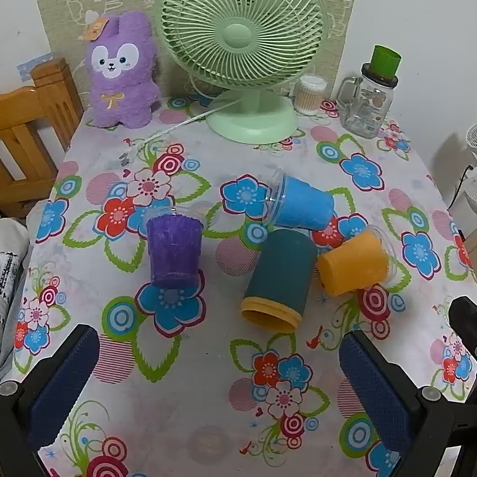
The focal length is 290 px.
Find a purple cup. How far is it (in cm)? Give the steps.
Pixel: (173, 229)
Opposite edges: (148, 247), (200, 247)
Span in the image = 200 - 148 = 52 px
True span ≈ 6.0 cm
Distance from the camera = focal length · true span / span in the image = 290 · 6.0 / 52 = 33.5 cm
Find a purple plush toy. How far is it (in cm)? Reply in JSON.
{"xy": [119, 61], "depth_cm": 40.4}
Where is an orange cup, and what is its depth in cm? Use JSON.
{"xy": [365, 261], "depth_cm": 29.8}
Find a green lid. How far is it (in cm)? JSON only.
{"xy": [385, 61], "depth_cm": 36.1}
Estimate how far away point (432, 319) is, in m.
0.32
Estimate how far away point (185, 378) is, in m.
0.29
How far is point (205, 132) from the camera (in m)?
0.49
